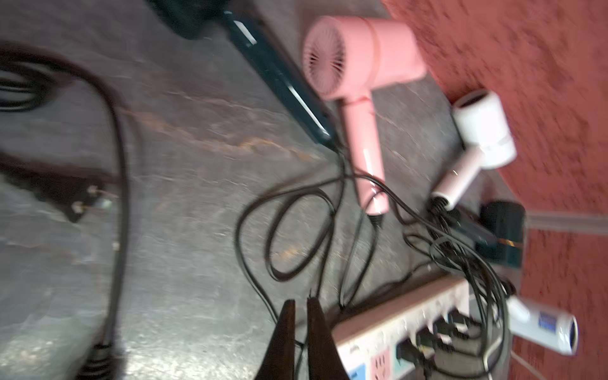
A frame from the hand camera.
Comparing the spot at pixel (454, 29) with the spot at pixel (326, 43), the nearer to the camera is the spot at pixel (326, 43).
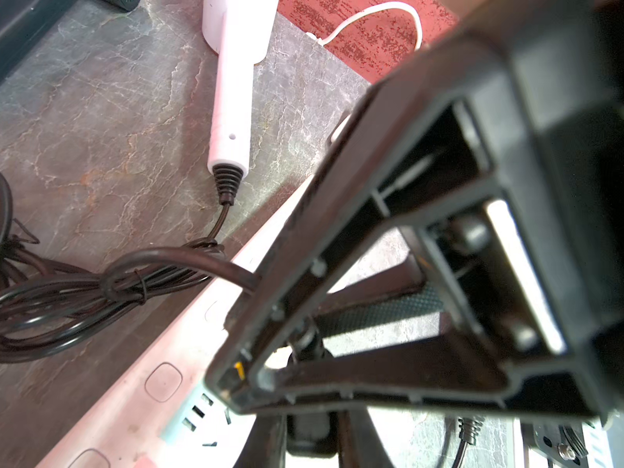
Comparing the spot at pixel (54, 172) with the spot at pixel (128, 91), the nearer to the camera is the spot at pixel (54, 172).
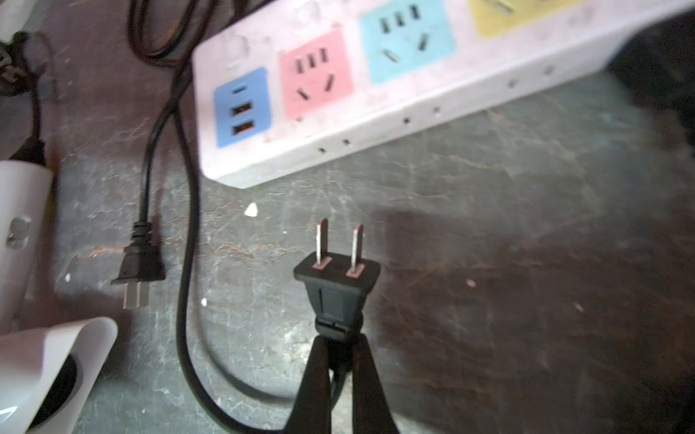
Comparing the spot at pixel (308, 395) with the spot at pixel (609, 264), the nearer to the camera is the spot at pixel (308, 395).
